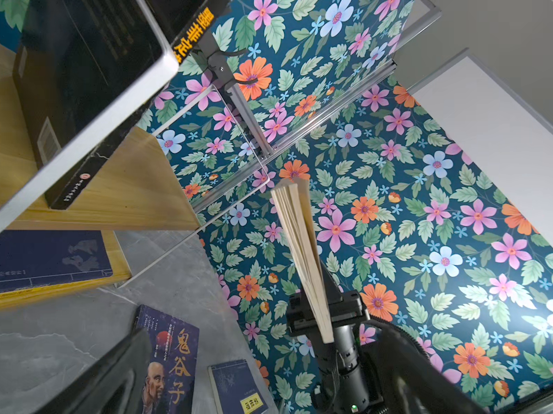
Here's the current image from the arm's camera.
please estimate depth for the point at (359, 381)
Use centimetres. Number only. 29.2
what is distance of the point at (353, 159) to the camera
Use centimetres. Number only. 86.3
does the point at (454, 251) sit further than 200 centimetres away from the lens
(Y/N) N
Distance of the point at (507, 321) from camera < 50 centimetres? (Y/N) N
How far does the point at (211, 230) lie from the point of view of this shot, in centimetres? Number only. 93.7
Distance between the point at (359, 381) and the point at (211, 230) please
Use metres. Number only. 0.753
